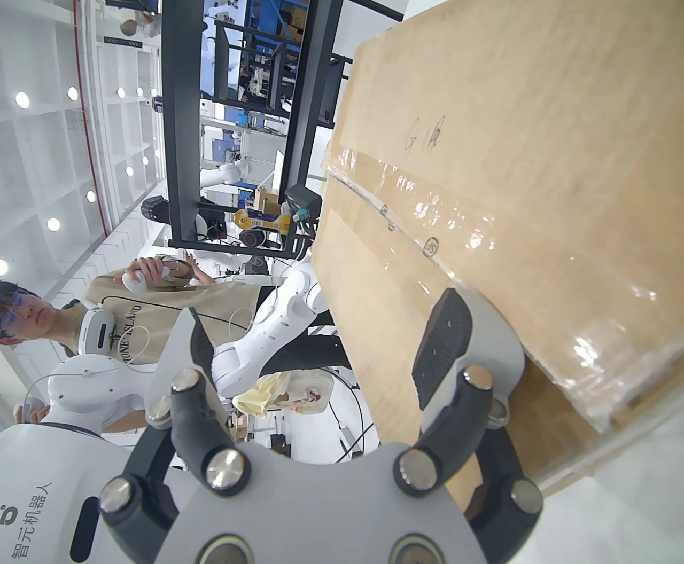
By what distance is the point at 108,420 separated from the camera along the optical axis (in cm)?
43.3

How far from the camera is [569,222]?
8.4 cm

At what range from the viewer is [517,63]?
0.10m

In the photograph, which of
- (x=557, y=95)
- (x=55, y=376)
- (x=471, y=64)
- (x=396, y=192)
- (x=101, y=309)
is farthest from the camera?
(x=101, y=309)

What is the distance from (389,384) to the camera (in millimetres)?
183

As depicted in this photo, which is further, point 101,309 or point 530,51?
point 101,309

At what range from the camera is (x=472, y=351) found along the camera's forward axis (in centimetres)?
8.1

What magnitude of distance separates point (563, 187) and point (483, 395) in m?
0.08

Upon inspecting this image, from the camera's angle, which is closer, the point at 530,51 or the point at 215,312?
the point at 530,51

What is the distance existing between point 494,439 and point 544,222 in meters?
0.08

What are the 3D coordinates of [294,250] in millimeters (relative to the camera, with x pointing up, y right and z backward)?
(100, -145, -848)

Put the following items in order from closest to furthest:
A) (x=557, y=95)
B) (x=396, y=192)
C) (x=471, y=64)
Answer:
1. (x=557, y=95)
2. (x=471, y=64)
3. (x=396, y=192)

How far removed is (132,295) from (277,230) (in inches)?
21.00

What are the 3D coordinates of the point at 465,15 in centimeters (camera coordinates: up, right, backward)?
(14.2, 6.8, -12.3)

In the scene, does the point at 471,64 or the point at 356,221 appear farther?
the point at 356,221

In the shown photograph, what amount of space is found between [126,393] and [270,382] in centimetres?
93.0

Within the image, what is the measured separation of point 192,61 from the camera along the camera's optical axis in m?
0.63

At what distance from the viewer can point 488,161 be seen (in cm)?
10.8

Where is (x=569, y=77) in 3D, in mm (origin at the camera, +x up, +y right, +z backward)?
(74, 82, -82)

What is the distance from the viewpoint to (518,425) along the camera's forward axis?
0.312ft

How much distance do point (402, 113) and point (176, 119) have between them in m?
0.64

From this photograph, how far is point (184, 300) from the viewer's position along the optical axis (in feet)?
2.78

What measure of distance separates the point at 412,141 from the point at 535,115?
0.242ft
